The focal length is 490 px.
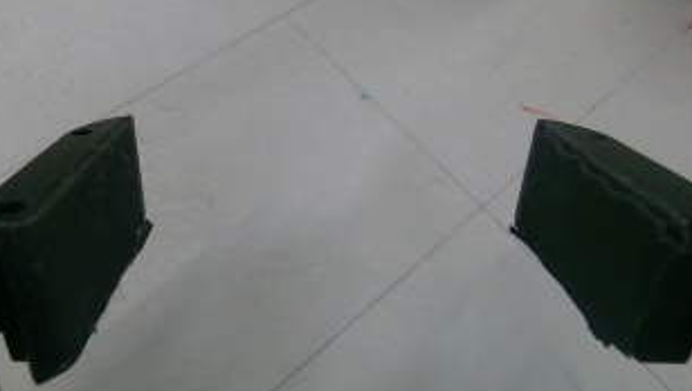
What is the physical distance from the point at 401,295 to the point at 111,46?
0.392ft

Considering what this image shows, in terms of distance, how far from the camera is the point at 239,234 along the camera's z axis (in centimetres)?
13.1

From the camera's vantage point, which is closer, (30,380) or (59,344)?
(59,344)

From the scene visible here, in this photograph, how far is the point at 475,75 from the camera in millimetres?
168

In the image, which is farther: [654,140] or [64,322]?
[654,140]

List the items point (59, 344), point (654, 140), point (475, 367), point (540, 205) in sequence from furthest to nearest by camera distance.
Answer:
point (654, 140) > point (475, 367) > point (540, 205) > point (59, 344)

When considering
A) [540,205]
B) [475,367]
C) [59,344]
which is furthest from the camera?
[475,367]

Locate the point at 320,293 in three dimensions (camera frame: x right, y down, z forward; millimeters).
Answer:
(-7, 26, 128)

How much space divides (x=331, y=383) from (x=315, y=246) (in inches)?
1.39

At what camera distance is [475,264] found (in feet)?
0.453

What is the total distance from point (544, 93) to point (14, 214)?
0.158 meters

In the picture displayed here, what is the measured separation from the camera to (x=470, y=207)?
5.74 inches

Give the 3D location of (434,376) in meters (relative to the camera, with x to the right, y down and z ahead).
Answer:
(0.022, 0.045, 0.123)

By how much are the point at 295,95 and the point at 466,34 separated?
0.218ft

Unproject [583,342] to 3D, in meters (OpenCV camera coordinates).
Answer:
(0.061, 0.038, 0.133)

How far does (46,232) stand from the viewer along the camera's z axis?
6.5 cm

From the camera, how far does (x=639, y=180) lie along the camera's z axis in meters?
0.074

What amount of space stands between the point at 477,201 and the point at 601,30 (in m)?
0.091

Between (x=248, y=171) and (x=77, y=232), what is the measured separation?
69 mm

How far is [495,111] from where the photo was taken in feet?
0.533

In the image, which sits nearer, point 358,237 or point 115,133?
point 115,133

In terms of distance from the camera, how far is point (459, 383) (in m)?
0.124

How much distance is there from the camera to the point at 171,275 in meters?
0.123
